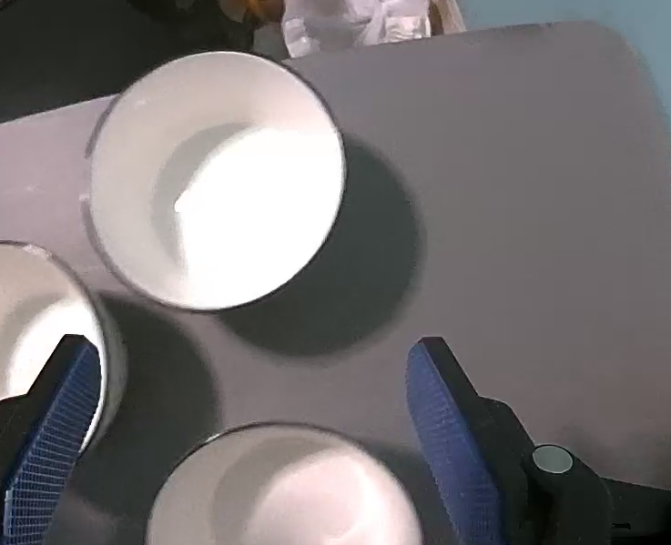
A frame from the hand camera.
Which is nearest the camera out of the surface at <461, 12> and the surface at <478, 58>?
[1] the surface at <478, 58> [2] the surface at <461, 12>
[1]
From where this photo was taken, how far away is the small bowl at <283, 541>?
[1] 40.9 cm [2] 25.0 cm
[2]
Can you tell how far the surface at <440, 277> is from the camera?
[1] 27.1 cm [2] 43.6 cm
[1]
